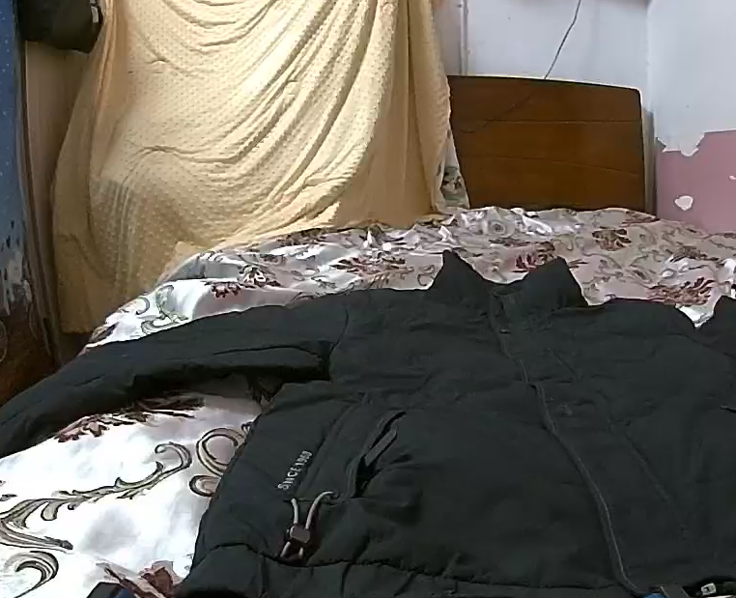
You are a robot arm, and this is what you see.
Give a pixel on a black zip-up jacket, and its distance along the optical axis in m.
(554, 453), 0.4 m
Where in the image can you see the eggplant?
No eggplant in view
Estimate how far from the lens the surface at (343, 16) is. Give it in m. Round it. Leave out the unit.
1.7
